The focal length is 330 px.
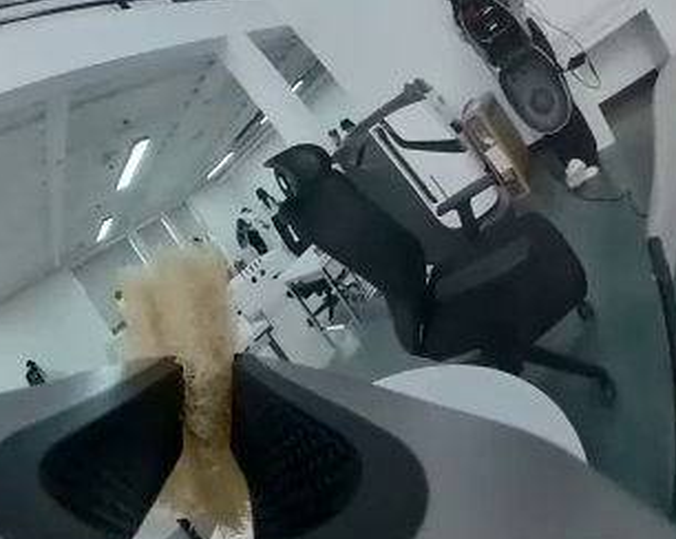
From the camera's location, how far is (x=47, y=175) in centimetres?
212.3

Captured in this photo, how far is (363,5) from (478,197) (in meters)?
1.883

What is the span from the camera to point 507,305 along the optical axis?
86.6cm

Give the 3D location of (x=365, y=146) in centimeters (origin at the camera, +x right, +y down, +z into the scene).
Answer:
(18.4, -69.6, 192.1)

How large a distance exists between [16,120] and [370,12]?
2940 millimetres

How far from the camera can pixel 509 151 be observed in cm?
223.2

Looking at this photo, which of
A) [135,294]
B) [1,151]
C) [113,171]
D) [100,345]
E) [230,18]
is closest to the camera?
[135,294]

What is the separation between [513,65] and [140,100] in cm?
284.5

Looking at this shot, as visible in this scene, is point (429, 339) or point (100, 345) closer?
point (429, 339)

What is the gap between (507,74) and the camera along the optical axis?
149.7 cm

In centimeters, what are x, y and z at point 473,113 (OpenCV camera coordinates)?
(94.1, -96.2, 212.7)

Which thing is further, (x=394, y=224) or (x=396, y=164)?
(x=396, y=164)

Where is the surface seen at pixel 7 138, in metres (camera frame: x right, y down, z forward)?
(-2.223, -0.850, 1.431)

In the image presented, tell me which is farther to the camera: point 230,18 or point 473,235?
point 230,18

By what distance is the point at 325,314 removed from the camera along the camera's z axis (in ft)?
10.531

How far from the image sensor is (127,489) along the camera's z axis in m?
0.074

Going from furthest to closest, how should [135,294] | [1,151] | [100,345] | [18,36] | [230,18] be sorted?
[100,345]
[230,18]
[1,151]
[18,36]
[135,294]

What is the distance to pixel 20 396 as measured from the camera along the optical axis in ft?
0.177

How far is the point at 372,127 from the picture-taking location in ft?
6.097

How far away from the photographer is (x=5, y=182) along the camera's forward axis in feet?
5.823

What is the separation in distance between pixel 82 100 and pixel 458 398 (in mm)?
2825

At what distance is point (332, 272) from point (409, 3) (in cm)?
216.5

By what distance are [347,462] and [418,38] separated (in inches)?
120.72
